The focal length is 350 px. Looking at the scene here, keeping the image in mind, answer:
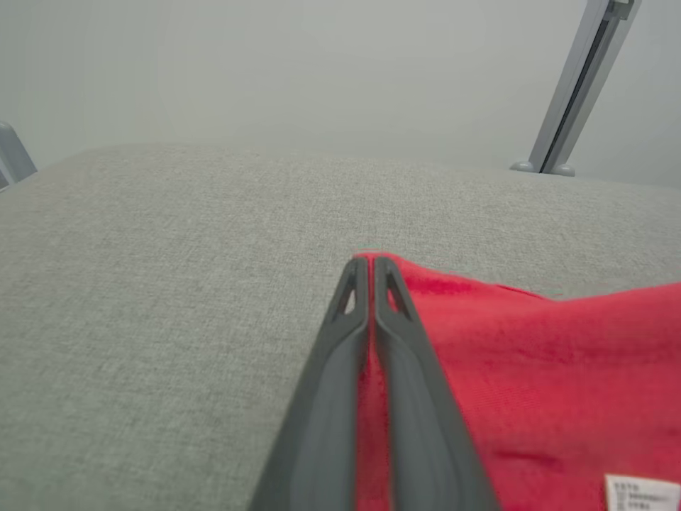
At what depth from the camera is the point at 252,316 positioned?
176 mm

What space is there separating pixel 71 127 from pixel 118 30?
24.9 cm

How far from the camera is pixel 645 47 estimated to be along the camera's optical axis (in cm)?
42.8

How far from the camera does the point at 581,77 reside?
47.6 cm

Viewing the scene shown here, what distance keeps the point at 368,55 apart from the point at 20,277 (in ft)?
1.583

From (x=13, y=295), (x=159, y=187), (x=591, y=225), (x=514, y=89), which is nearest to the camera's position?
(x=13, y=295)

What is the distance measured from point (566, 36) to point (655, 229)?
369 millimetres

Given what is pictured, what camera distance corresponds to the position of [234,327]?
6.79 inches

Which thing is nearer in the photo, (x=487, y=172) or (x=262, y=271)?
(x=262, y=271)

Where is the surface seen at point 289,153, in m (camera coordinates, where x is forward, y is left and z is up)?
(0.333, 0.047, 0.096)

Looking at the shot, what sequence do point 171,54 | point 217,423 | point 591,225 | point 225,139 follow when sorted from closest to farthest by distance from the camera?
point 217,423 < point 591,225 < point 171,54 < point 225,139

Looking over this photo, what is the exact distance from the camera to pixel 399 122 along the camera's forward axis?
566 mm

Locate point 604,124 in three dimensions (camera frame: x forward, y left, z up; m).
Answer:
(0.510, -0.431, 0.215)

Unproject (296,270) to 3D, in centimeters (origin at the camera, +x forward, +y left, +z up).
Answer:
(20.1, 2.4, -0.8)

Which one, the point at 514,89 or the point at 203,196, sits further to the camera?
the point at 514,89

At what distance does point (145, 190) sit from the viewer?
27.9 cm

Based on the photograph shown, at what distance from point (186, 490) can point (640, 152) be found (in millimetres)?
741

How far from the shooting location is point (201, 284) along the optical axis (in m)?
0.195

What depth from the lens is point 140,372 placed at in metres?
0.157

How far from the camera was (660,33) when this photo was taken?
16.23 inches

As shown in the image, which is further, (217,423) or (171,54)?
(171,54)

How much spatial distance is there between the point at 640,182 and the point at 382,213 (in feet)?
1.998

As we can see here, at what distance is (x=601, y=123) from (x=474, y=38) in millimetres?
259
